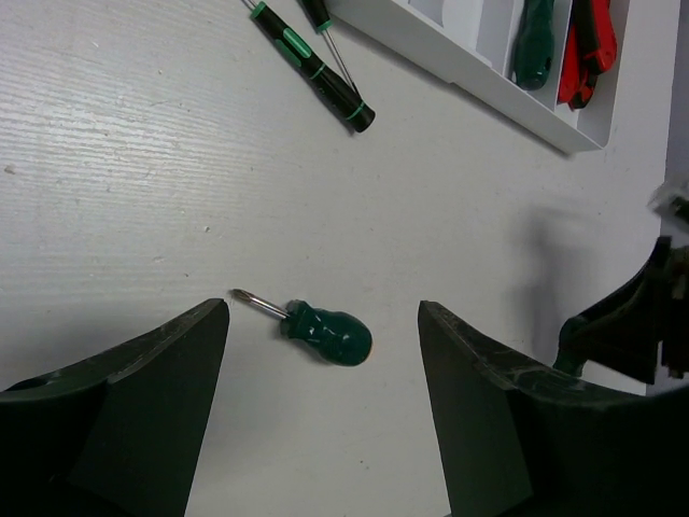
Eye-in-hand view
(1) Find the distance between the stubby green screwdriver at 328,335 and the camera.
Solution: roughly 26.4 centimetres
(2) Tell me the distance from the viewpoint to the point at 141,295.
Solution: roughly 22.6 centimetres
(3) For this image, determine the depth of the point at 436,363.
Solution: roughly 12.5 centimetres
(4) Can you estimate how far the stubby green screwdriver at 328,335 is from the point at 535,91?
Solution: roughly 29.6 centimetres
(5) Using depth, how far is the point at 338,112 from the point at 436,363?
Solution: roughly 21.1 centimetres
